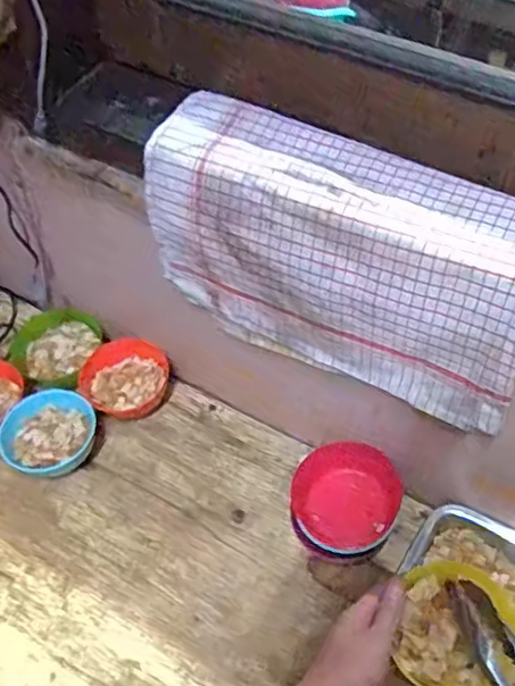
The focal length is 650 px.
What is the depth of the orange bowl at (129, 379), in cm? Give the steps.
Edges: (77, 378), (170, 378)
True span ≈ 12.2 cm
Span in pixels = 170 - 77 = 93 px
Depth = focal length * true span / span in pixels = 650 * 12.2 / 93 = 85.3 cm
